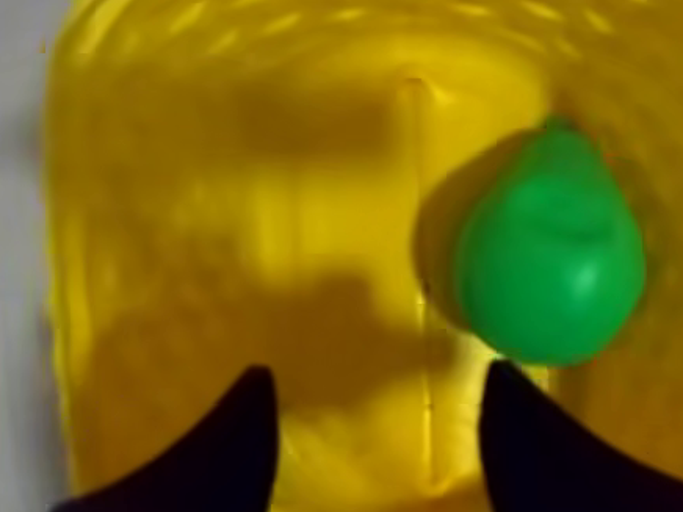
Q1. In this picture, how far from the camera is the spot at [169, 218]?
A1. 19.6cm

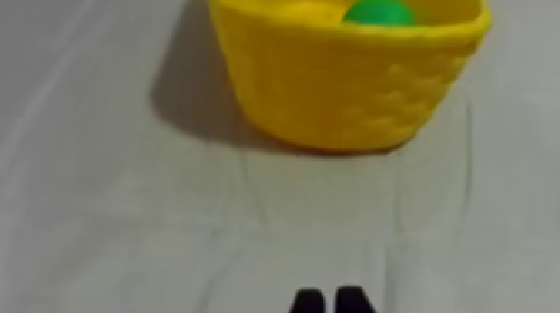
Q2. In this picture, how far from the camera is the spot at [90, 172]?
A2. 37.1cm

